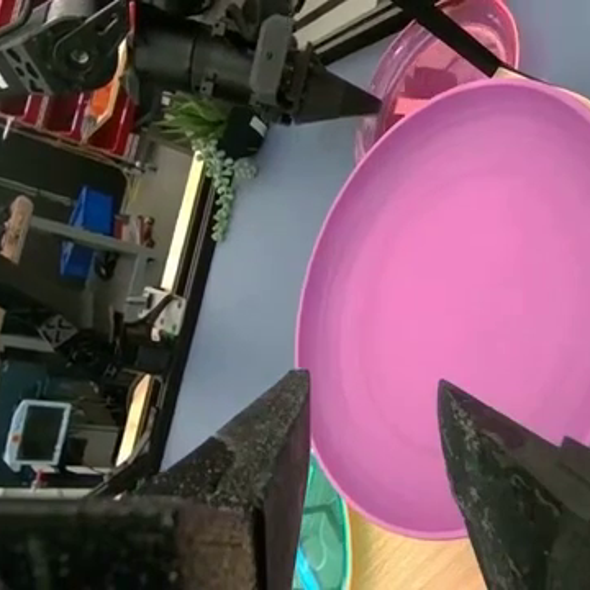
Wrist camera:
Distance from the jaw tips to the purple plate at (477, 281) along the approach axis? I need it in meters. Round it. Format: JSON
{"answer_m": 0.13}
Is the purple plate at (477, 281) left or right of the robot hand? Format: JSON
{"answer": "right"}
